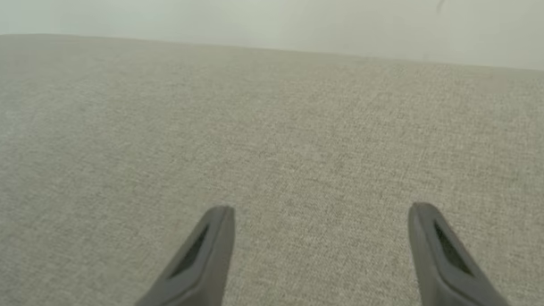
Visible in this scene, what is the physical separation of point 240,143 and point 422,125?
3.79 inches

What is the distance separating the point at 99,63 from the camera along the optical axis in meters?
0.38

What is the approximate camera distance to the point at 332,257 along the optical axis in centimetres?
15.8

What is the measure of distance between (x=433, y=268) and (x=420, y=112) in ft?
0.57

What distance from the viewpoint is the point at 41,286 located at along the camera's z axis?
17.2 centimetres

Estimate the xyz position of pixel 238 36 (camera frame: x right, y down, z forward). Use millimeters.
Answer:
(-40, -146, 587)

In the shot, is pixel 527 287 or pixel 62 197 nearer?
pixel 527 287

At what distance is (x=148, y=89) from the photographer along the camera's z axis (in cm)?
31.1

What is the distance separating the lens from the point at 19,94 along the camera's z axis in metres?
0.34

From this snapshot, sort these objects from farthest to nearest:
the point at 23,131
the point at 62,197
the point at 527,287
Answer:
the point at 23,131 > the point at 62,197 > the point at 527,287

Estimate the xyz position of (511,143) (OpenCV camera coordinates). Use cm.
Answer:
(11.7, -0.6, 20.2)

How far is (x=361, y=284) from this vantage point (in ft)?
0.47

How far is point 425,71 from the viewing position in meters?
0.30

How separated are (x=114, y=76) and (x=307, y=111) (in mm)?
163

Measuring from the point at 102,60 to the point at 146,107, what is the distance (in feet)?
0.42

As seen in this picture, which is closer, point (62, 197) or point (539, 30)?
point (62, 197)

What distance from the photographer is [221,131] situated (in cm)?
24.7

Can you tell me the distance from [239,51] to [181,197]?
0.661ft

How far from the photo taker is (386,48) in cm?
49.7

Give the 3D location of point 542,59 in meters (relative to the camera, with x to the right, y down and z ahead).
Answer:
(0.271, -0.096, 0.418)

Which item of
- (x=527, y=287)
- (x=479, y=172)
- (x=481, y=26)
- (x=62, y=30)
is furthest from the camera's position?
(x=62, y=30)

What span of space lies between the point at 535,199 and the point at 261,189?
11.7 cm

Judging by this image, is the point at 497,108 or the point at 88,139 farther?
the point at 88,139
